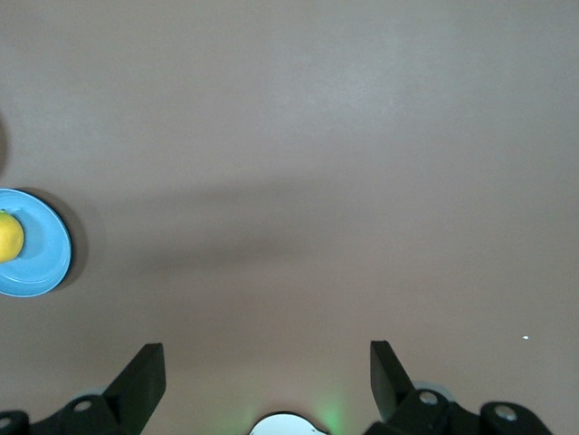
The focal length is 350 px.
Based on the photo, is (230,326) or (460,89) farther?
(230,326)

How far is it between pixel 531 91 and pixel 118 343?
2.780 ft

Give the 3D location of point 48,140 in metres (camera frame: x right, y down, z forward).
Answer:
(-0.409, -0.131, 0.583)

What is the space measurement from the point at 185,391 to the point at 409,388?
69.3 centimetres

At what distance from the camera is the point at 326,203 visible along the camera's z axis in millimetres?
595

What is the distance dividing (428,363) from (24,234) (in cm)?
77.6

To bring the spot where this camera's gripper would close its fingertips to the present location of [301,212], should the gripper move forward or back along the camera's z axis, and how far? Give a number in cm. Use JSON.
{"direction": "forward", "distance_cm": 43.6}

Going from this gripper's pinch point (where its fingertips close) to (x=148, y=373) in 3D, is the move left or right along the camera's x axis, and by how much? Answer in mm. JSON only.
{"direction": "left", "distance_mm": 44}

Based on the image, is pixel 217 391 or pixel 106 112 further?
pixel 217 391

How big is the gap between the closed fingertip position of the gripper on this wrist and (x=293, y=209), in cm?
44.2

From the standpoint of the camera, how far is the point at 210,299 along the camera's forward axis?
644 millimetres

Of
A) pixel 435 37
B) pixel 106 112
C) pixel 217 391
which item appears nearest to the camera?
pixel 435 37

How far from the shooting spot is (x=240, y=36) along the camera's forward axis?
0.537 meters

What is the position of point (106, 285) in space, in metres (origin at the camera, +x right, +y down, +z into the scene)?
(-0.343, 0.122, 0.643)

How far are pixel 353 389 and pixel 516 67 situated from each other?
62.7 centimetres

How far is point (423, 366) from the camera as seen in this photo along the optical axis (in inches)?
26.17

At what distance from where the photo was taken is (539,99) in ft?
1.793

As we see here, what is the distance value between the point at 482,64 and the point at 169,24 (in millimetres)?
488

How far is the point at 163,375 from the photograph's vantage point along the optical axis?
0.495 feet

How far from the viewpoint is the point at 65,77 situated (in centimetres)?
55.8

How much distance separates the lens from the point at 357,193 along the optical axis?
59.0cm

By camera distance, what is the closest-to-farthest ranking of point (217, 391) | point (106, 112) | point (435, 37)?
point (435, 37) < point (106, 112) < point (217, 391)

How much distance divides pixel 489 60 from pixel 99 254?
2.387ft

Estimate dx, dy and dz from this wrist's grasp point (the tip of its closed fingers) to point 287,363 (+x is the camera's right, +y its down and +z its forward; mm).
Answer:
(2, 219, 508)

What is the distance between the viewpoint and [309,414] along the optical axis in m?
0.698

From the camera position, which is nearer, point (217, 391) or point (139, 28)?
point (139, 28)

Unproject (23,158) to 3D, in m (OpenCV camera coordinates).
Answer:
(-0.456, -0.104, 0.591)
